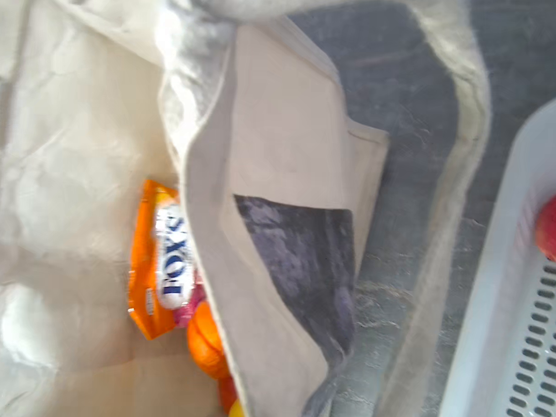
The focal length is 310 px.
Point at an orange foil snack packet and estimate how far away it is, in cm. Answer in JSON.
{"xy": [162, 284], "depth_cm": 27.5}
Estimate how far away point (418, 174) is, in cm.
32.1
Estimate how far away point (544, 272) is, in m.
0.254
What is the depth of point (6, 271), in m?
0.208
